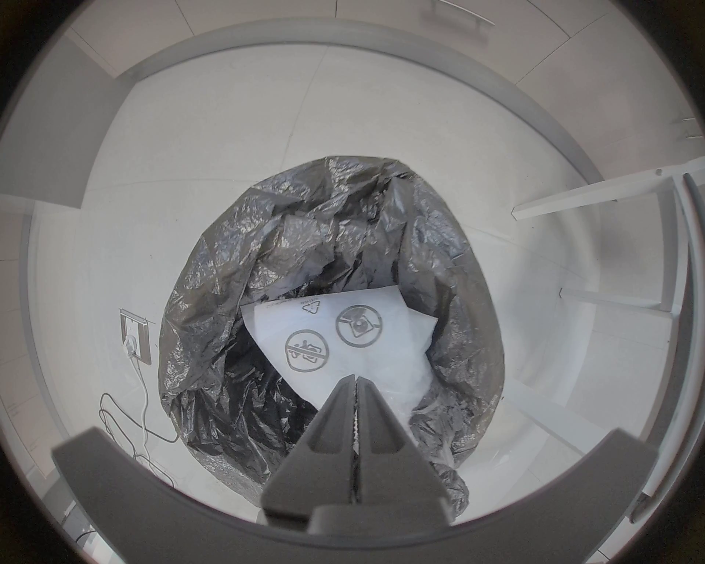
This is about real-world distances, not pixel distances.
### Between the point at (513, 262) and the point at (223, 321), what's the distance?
It's about 54.8 cm.

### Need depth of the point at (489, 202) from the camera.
It's about 36.1 cm away.

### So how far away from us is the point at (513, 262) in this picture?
37.6 cm or so.

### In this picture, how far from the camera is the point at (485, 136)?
It's 35.0 cm away.

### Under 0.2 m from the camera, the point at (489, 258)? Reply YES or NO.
NO

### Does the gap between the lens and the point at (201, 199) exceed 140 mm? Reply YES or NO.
YES

